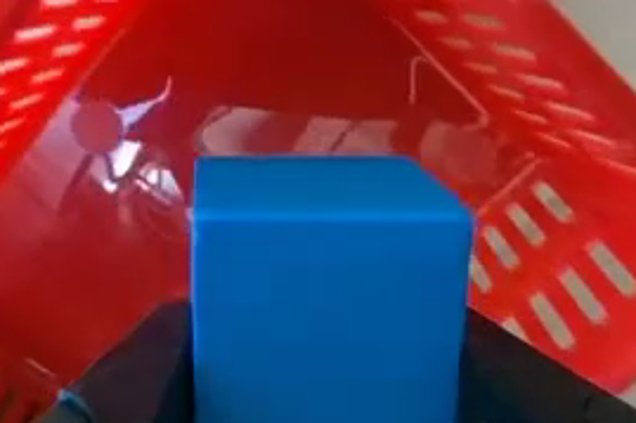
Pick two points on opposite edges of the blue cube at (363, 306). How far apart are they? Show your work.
Actual span ≈ 3.0 cm
Opposite edges: (192, 306), (464, 306)
Span in the image = 464 - 192 = 272 px
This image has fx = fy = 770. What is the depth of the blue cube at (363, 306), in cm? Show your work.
Distance = focal length * actual span / span in the image = 770 * 3.0 / 272 = 8.5 cm
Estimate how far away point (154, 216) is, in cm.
17.4
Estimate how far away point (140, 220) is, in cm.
17.5
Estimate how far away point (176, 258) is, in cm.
17.8
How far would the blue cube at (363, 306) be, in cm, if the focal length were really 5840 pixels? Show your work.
Distance = focal length * actual span / span in the image = 5840 * 3.0 / 272 = 64.4 cm
